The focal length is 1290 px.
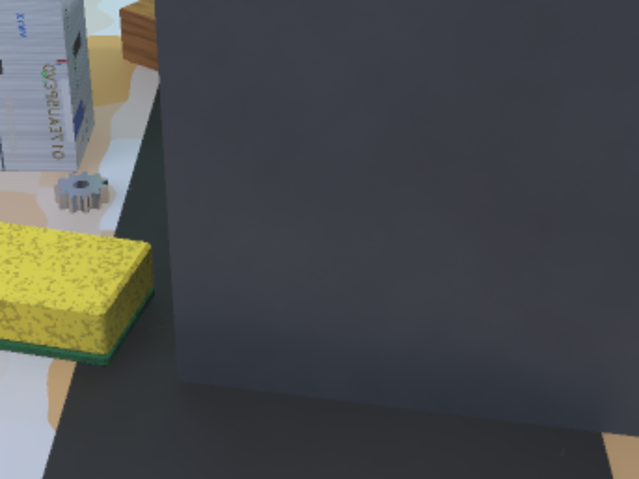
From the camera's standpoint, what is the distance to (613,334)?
1.802ft

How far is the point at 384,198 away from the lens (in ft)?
1.760

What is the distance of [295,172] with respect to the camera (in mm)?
539

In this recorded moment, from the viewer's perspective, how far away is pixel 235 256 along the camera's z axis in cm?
56.7

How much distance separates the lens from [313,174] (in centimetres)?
53.7

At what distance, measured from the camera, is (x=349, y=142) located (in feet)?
1.726

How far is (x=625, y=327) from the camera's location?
546 mm
